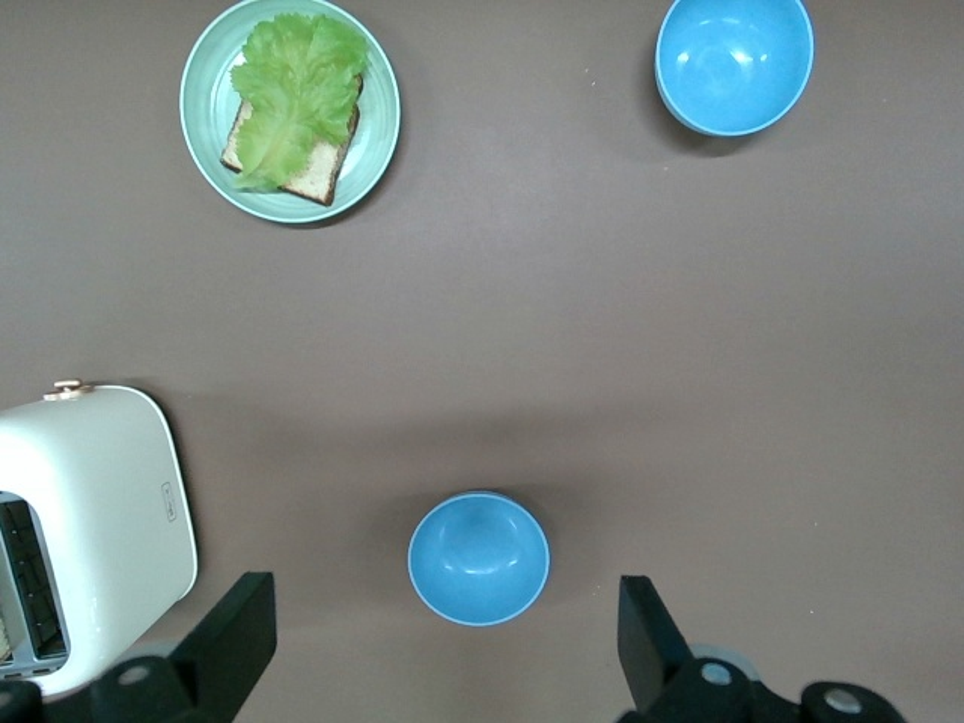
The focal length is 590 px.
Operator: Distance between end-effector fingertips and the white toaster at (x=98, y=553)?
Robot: 0.421 metres, roughly.
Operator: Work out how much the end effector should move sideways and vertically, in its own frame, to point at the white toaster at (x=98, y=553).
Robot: Move 0.294 metres to the left and 0.108 metres down.
